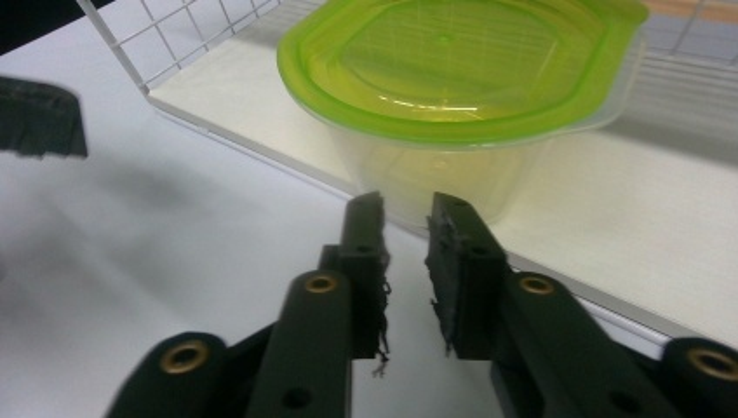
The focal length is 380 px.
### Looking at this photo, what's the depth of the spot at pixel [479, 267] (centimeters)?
Approximately 7.4 centimeters.

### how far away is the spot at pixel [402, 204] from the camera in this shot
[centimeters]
Approximately 15.9 centimeters.

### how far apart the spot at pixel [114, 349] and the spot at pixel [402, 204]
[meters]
Approximately 0.129 meters.

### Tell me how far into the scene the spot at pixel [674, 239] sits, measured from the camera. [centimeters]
Approximately 13.3 centimeters.

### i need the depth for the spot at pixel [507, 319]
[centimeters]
Approximately 6.7 centimeters.

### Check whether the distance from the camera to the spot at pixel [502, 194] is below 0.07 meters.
No.

